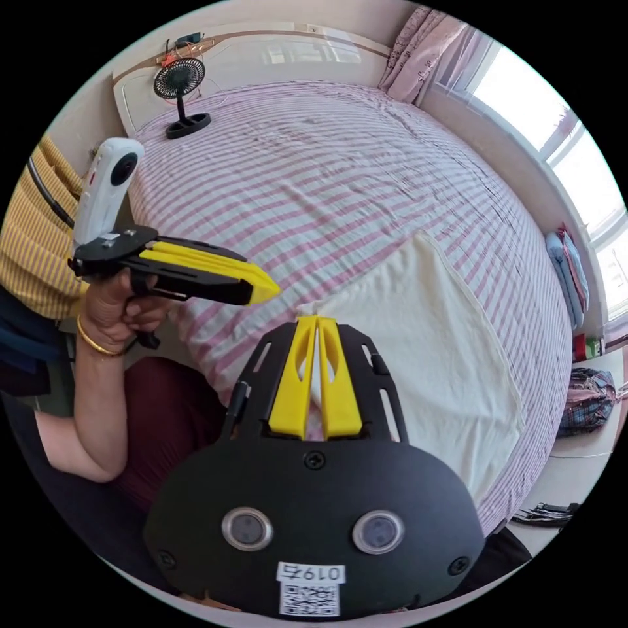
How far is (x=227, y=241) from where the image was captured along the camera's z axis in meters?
0.281

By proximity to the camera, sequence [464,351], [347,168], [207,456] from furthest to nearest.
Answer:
1. [347,168]
2. [464,351]
3. [207,456]

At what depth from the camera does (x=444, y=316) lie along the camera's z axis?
0.940 feet

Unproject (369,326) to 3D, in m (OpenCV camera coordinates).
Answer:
(0.081, 0.012, 0.268)

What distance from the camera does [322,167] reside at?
37.0 centimetres

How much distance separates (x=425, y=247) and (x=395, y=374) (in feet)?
0.828

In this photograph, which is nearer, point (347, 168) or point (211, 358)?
point (211, 358)

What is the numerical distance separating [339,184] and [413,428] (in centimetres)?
50.9

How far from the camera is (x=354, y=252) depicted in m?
0.316

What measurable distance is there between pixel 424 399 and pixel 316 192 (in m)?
0.448

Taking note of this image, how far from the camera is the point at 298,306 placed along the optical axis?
0.257 meters

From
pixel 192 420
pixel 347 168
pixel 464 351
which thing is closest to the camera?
pixel 192 420

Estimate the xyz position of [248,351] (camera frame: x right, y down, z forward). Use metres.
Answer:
(-0.095, 0.047, 0.245)

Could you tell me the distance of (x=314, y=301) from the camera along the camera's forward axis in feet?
0.861

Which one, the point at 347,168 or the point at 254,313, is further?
the point at 347,168

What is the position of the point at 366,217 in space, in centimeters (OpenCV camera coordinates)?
(10.8, -21.2, 34.7)

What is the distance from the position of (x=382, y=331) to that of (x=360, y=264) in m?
0.125

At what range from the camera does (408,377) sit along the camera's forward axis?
25.2 centimetres

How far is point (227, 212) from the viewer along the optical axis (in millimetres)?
296

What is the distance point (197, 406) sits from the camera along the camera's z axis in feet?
0.844

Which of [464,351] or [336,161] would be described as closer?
[464,351]

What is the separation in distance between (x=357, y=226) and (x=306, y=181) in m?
0.166

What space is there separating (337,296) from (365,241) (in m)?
0.142
